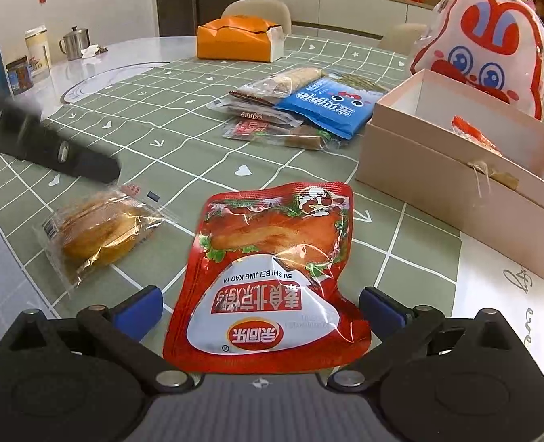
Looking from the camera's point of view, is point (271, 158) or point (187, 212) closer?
point (187, 212)

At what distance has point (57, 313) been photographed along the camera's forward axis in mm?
136

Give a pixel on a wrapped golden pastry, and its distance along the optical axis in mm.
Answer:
(103, 228), 156 mm

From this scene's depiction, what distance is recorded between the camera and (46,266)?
0.16 m

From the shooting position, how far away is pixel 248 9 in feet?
3.88

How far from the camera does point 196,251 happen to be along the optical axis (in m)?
0.17

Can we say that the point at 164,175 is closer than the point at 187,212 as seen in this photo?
No

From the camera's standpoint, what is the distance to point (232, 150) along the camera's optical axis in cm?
25.9

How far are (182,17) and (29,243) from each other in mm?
1988

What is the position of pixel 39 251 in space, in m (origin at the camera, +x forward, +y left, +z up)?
(0.168, 0.165, -0.022)

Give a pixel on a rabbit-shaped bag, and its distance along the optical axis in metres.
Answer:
(487, 47), 0.257 metres

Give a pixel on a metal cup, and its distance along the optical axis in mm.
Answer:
(75, 42), 769 mm

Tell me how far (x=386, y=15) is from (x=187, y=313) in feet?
4.57

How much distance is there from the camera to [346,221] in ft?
0.55

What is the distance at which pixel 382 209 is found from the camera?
207 millimetres

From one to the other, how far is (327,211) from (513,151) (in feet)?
0.97

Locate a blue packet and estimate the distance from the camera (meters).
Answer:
(322, 107), 0.290 meters

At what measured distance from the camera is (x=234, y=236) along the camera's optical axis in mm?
168

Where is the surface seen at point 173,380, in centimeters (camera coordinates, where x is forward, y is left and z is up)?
(5.4, 2.0, -3.3)

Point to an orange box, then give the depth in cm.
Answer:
(237,42), 48.6 cm

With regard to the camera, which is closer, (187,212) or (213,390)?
(213,390)

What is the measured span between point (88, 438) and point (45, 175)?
0.29 metres

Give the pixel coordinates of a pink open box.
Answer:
[471,164]
